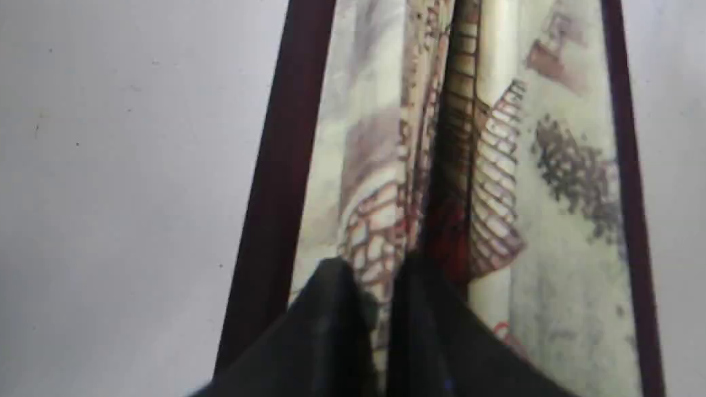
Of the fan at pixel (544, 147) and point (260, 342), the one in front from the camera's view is point (260, 342).
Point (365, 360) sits 10.7 centimeters from the camera.
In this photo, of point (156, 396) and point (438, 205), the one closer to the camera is point (438, 205).
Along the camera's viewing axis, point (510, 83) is 12.1 centimeters out.
